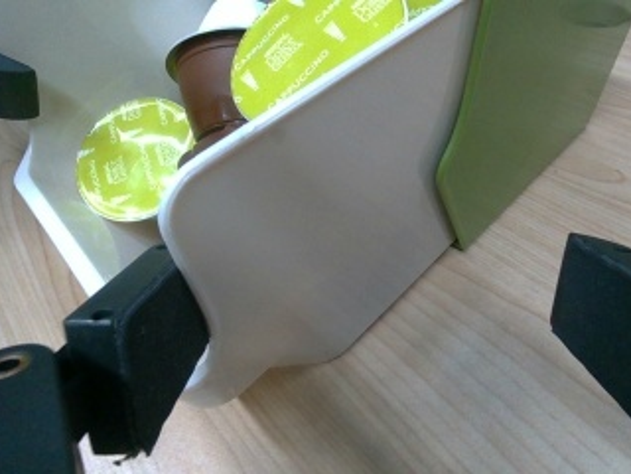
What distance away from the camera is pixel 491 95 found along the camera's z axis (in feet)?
0.400

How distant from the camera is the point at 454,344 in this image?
0.527 feet

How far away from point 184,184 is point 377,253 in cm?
7.1

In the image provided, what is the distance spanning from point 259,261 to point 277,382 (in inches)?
3.61

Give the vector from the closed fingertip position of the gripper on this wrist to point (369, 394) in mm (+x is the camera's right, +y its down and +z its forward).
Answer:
(4, 50, 42)

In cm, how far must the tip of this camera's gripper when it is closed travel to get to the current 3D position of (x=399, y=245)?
2.8

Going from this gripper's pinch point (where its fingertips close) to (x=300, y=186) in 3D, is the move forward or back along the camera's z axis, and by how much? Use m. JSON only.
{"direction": "back", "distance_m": 0.033}

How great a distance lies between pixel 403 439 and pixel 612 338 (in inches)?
3.41

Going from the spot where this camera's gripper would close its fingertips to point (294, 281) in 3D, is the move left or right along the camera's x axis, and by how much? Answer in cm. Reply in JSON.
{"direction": "left", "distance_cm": 2.0}

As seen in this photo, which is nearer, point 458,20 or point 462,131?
point 458,20

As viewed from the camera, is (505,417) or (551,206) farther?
(551,206)

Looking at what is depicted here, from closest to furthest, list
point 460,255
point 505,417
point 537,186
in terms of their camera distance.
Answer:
1. point 505,417
2. point 460,255
3. point 537,186

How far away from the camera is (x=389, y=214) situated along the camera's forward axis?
10.9cm

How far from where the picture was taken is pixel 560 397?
0.143 m

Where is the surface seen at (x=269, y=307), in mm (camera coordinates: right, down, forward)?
(-10, 15, 95)

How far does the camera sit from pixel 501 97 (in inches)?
5.00

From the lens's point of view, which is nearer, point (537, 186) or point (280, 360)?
point (280, 360)

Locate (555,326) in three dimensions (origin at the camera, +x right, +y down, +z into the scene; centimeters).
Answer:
(5.4, 2.0, 9.3)

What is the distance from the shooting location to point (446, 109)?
4.44 inches

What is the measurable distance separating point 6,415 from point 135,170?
0.124 meters

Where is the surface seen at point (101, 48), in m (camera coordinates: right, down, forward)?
(-0.081, -0.072, 0.168)

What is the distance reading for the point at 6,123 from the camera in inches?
11.96

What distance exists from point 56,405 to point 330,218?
5.6 cm

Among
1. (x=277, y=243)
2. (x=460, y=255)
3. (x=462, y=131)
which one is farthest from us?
(x=460, y=255)

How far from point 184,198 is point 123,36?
138 millimetres

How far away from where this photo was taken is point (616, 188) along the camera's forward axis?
0.655 ft

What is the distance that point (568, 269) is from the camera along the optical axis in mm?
88
